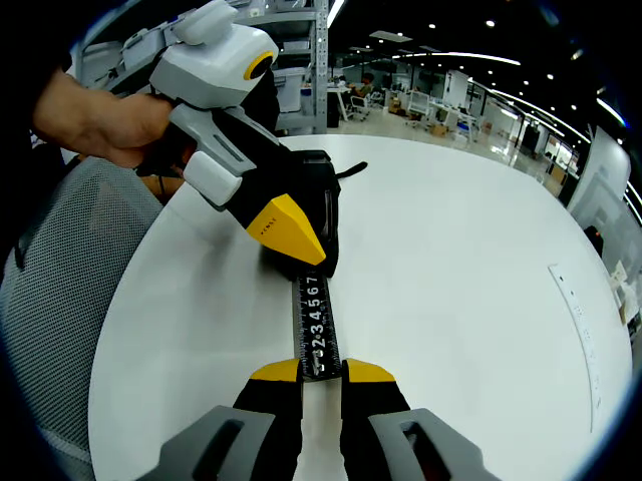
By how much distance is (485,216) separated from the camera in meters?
0.251

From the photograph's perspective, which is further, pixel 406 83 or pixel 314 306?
pixel 406 83

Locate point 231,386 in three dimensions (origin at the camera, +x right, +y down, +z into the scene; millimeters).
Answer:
(-62, 87, 112)

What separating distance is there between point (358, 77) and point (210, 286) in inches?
217.46

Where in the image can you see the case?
(312,214)

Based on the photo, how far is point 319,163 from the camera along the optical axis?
0.142 m

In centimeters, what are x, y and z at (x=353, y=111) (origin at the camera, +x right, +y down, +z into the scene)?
(58.6, -288.4, 350.7)

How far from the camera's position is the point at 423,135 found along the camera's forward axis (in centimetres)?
310.0

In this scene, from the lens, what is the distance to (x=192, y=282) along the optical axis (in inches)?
6.63

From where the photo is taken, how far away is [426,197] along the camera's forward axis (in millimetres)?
270

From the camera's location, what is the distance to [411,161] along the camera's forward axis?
0.361m

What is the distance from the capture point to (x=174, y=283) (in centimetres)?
16.6

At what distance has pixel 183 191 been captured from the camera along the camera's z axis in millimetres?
289

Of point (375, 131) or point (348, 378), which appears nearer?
point (348, 378)

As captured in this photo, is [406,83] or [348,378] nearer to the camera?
[348,378]

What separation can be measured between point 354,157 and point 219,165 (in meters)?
0.308

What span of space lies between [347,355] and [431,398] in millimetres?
69

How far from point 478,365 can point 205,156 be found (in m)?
0.235
